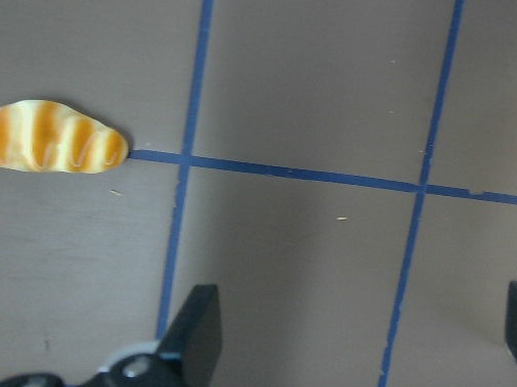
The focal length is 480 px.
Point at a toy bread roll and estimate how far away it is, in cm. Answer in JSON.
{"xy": [41, 136], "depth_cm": 39.0}
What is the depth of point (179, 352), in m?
0.108
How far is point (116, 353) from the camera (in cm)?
46.4
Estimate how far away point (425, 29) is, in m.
0.467
